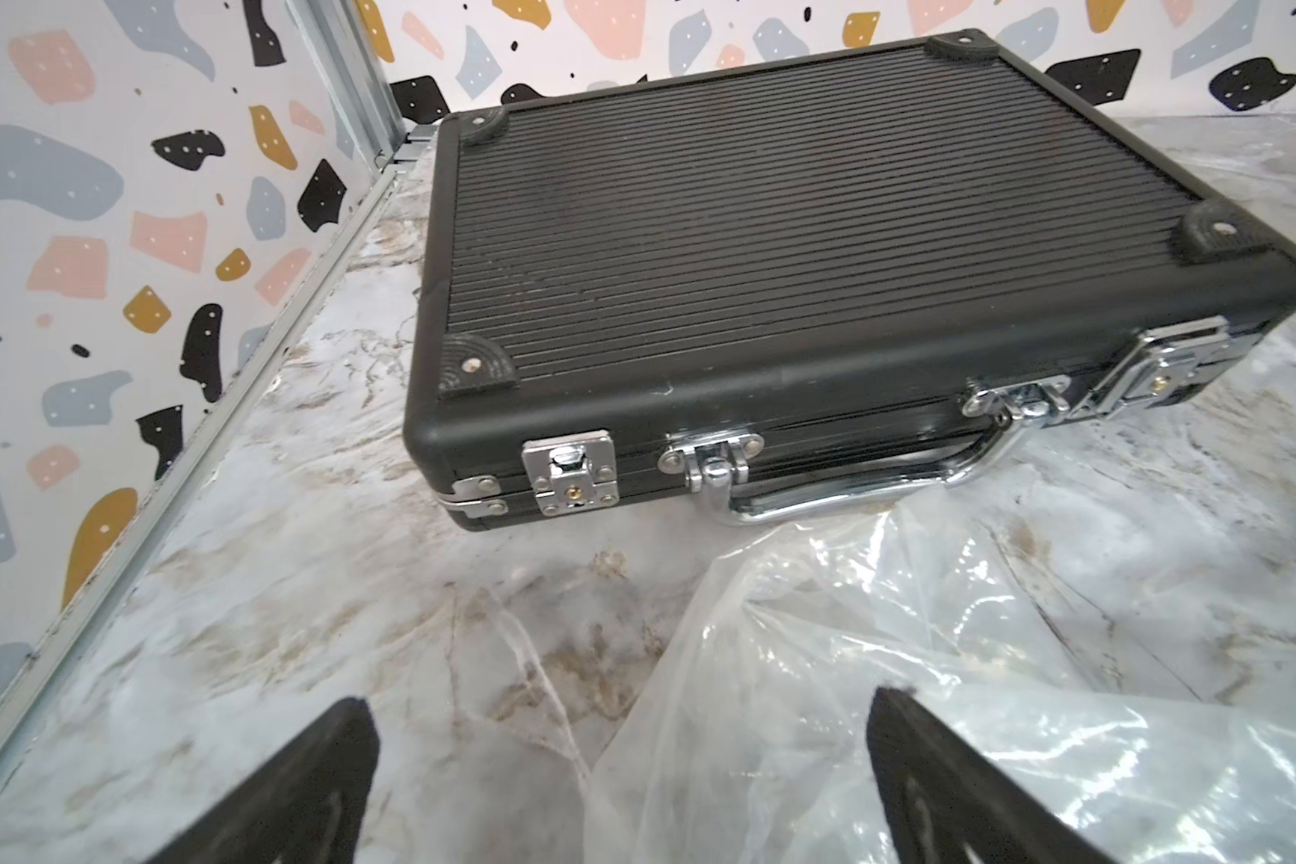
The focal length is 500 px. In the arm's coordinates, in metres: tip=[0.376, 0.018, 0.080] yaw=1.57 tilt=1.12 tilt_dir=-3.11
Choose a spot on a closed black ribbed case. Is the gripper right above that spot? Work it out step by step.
Closed black ribbed case: at (806, 262)
Where the gripper would land: (638, 764)
Error right in the image ≈ 0.065 m
Error up in the image ≈ 0.130 m
Image right, in the arm's axes = (cos(yaw), sin(yaw)) = (cos(1.57), sin(1.57)) = (0.001, 1.000)
Image up, in the arm's axes = (-sin(yaw), cos(yaw)) = (-1.000, 0.001)
Move = error right × image right + error up × image up = 0.065 × (0.001, 1.000) + 0.130 × (-1.000, 0.001) = (-0.130, 0.065) m
Goal = tip + move = (0.376, 0.018) + (-0.130, 0.065) = (0.246, 0.083) m
Distance to move = √((-0.130)² + 0.065²) = 0.145 m
Lined up (within 0.02 m)? 0.145 ≥ 0.02, so no
